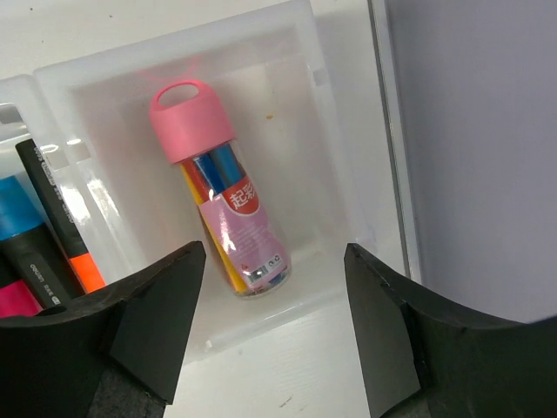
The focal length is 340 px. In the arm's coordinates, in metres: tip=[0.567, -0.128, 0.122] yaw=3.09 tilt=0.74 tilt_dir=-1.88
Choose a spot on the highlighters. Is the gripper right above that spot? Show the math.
Highlighters: pixel (52, 218)
Spot straight below the gripper: (257, 226)
Gap right in the image ~ -0.118 m
Gap up in the image ~ 0.004 m
Image right, in the arm's axes = (cos(yaw), sin(yaw)) = (cos(3.09), sin(3.09)) = (-0.999, 0.052)
Image up, in the arm's axes = (-sin(yaw), cos(yaw)) = (-0.052, -0.999)
Move = gap right * image right + gap up * image up = -0.118 * (-0.999, 0.052) + 0.004 * (-0.052, -0.999) = (0.118, -0.010) m
Goal = tip + move = (0.567, -0.128) + (0.118, -0.010) = (0.685, -0.138) m
Distance to move = sqrt(0.118**2 + (-0.010)**2) = 0.118 m
Lined up (within 0.02 m)? 0.118 >= 0.02, so no
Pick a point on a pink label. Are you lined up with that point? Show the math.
Pink label: pixel (226, 200)
Spot straight below the gripper: (257, 226)
Gap right in the image ~ -0.018 m
Gap up in the image ~ 0.015 m
Image right, in the arm's axes = (cos(yaw), sin(yaw)) = (cos(3.09), sin(3.09)) = (-0.999, 0.052)
Image up, in the arm's axes = (-sin(yaw), cos(yaw)) = (-0.052, -0.999)
Move = gap right * image right + gap up * image up = -0.018 * (-0.999, 0.052) + 0.015 * (-0.052, -0.999) = (0.017, -0.016) m
Goal = tip + move = (0.567, -0.128) + (0.017, -0.016) = (0.584, -0.144) m
Distance to move = sqrt(0.017**2 + (-0.016)**2) = 0.023 m
Lined up (within 0.02 m)? 0.023 >= 0.02, so no
